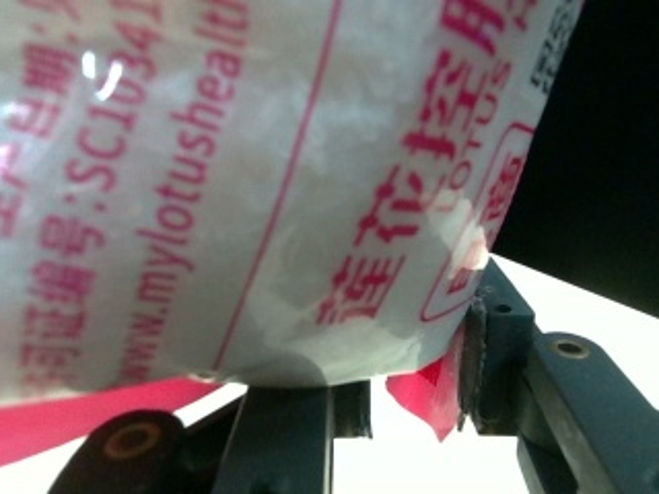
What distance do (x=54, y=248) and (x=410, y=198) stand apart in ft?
0.122

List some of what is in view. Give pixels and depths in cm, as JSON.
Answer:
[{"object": "bag", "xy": [241, 186], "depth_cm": 4.6}]

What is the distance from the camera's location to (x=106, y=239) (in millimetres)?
47

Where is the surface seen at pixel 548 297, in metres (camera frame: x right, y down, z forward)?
(0.142, 0.033, 0.278)

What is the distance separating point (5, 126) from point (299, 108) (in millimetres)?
26

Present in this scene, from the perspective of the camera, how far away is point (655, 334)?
0.819 feet

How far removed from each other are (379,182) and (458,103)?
1.2 cm

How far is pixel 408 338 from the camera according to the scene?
0.066 meters

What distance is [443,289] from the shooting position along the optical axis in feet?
0.204

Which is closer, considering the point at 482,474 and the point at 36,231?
the point at 36,231

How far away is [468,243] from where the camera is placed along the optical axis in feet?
0.196

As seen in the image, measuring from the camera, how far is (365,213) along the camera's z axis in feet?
0.166

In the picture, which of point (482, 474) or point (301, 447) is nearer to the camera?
point (301, 447)

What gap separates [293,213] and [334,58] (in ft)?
0.053

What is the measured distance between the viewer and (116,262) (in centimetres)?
4.8

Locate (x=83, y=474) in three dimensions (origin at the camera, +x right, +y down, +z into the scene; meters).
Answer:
(-0.029, 0.027, 0.056)

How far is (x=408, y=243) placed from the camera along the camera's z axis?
5.5 centimetres
